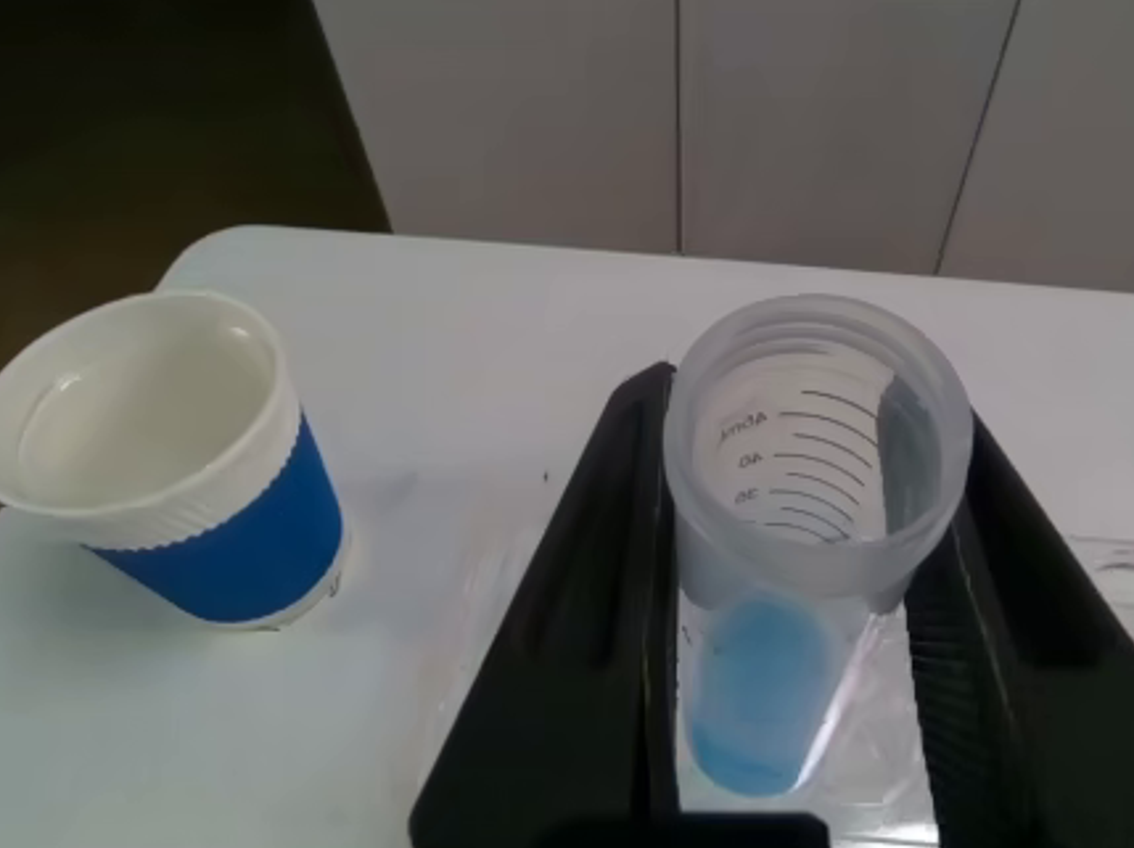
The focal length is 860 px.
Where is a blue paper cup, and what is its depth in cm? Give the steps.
Pixel: (141, 437)
Endpoints: (116, 564), (261, 319)
Span in the image = sqrt((261 - 116)**2 + (564 - 319)**2) = 285 px
Actual span ~ 7.6 cm
Distance = focal length * actual span / span in the image = 860 * 7.6 / 285 = 22.9 cm
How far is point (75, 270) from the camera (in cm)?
146.9
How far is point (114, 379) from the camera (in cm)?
23.8
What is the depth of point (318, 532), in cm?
27.1
